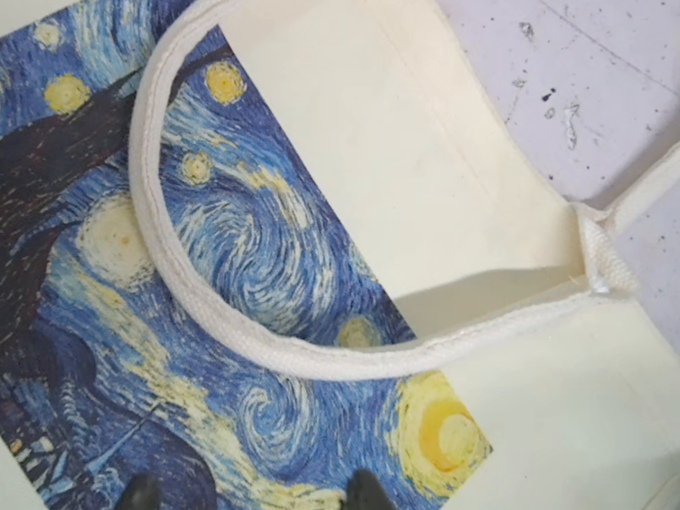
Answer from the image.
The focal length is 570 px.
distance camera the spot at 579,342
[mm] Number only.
276
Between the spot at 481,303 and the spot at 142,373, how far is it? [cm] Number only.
14.5
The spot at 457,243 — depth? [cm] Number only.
26.1
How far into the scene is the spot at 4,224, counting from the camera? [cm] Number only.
17.5
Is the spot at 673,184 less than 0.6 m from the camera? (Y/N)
Y.
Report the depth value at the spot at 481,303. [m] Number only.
0.261
